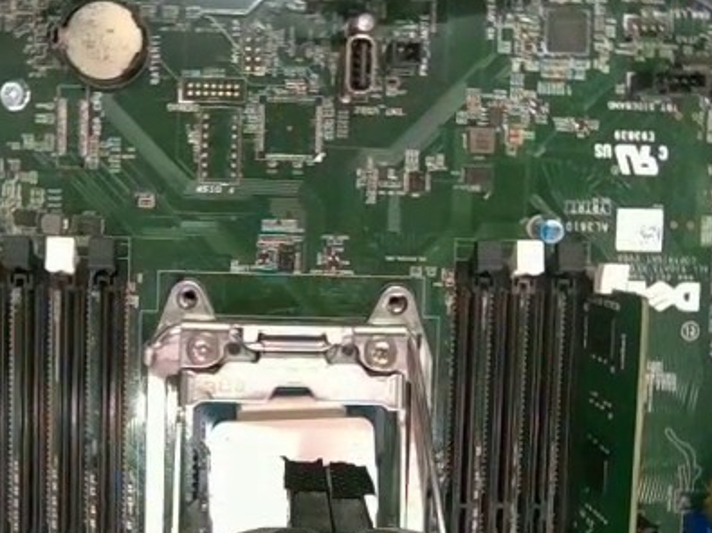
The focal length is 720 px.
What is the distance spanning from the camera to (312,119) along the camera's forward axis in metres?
0.188

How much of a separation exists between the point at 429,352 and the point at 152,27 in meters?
0.114

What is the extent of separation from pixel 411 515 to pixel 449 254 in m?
0.072

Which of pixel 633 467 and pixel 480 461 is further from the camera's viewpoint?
pixel 480 461

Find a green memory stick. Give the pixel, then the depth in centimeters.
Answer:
[608,445], 18.4 centimeters

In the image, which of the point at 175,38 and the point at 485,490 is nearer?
the point at 175,38

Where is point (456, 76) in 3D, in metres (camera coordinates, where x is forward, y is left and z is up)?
(0.193, -0.027, 0.051)

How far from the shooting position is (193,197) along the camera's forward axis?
0.610 ft

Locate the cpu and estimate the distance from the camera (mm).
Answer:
(247, 460), 179 mm

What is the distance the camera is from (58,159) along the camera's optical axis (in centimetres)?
18.0

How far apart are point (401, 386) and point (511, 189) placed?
61 millimetres

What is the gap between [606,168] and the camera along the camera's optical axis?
201 mm

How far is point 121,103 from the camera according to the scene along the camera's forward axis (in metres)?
0.181

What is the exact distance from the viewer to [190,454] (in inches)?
7.51

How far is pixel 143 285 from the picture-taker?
186 mm

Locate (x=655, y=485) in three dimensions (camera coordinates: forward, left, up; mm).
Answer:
(212, -83, -61)

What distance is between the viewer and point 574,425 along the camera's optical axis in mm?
201

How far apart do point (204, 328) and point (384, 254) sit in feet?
0.170
